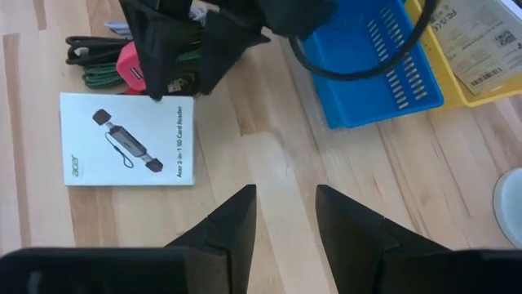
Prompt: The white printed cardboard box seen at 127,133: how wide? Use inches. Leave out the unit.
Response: 3.2

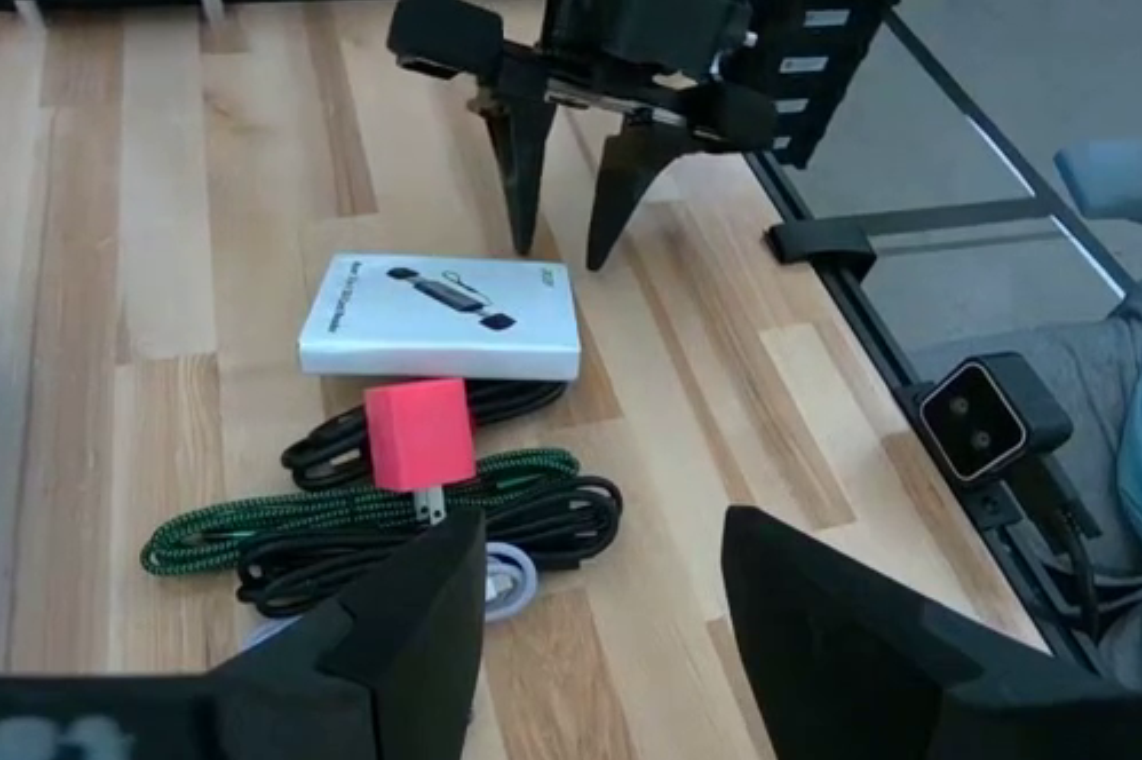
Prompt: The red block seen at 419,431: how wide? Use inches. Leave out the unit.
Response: 1.4

